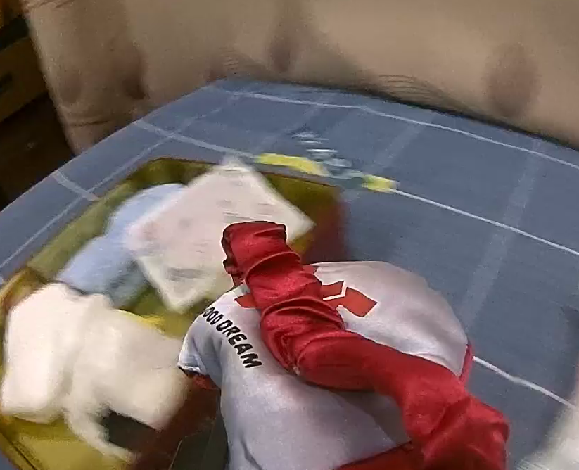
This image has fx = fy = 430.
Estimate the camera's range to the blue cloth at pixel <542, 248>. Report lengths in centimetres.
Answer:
Approximately 26.7 centimeters.
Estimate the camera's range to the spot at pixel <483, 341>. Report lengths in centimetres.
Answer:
Approximately 21.8 centimeters.
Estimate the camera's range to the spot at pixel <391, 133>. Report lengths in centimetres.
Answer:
Approximately 41.2 centimeters.
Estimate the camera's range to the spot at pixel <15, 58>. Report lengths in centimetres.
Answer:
Approximately 70.2 centimeters.
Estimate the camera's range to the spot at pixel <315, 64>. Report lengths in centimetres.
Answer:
Approximately 49.7 centimeters.
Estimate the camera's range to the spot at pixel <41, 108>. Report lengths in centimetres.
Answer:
Approximately 80.3 centimeters.
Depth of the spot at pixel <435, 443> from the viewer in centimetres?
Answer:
The spot at pixel <435, 443> sits about 5.7 centimeters away.
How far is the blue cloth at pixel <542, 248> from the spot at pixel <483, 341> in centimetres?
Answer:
10.0 centimeters
